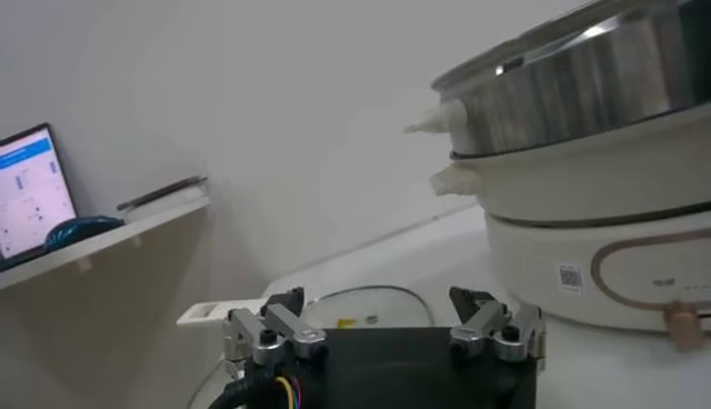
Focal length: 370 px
Along the viewing direction, how far away is the spot at pixel column 582, row 349, in inches? Just the number.
=> 10.7
which one is more distant the spot at pixel column 440, row 192 or the spot at pixel column 169, row 231
=> spot at pixel column 169, row 231
Between the spot at pixel column 478, row 249 and the spot at pixel column 33, row 318, which is further from where the shot was taken?
=> spot at pixel column 33, row 318
Is the spot at pixel column 681, row 169 set back farther from the camera than the spot at pixel column 607, row 318?
=> No
